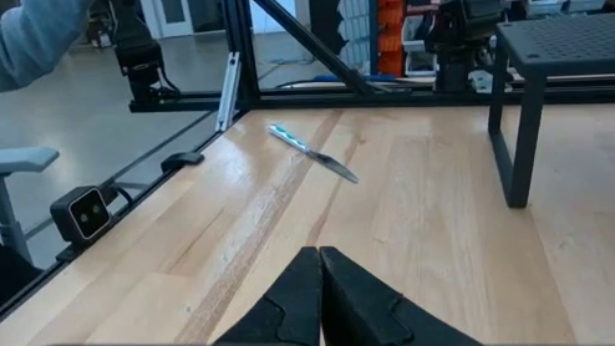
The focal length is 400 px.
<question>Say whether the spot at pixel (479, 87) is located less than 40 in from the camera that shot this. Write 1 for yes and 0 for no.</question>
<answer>1</answer>
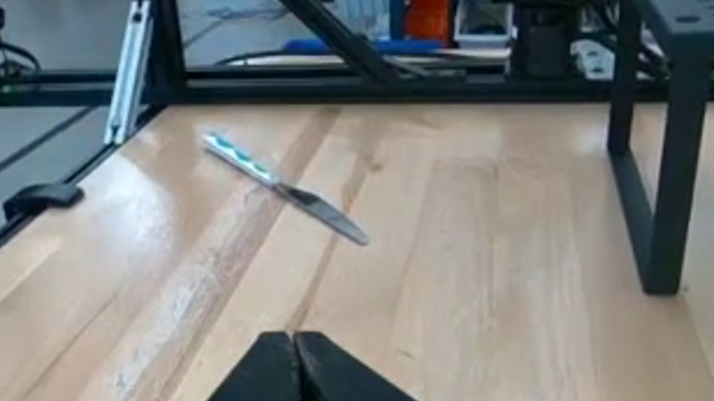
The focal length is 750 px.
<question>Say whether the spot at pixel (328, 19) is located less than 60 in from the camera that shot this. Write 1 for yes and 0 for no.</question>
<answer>1</answer>
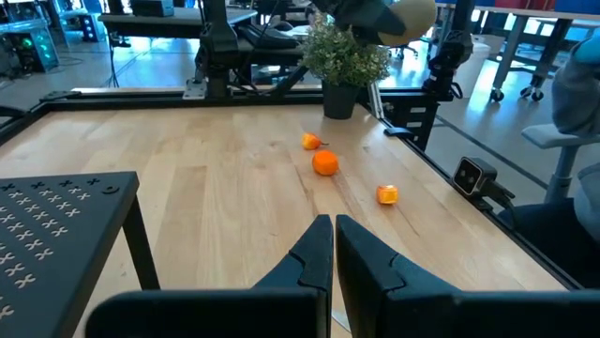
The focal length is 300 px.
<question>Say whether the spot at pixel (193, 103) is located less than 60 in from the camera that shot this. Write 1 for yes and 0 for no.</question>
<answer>1</answer>
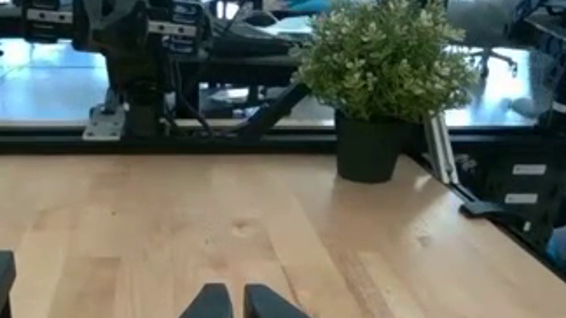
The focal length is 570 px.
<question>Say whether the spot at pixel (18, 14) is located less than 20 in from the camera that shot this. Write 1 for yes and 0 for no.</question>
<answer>0</answer>
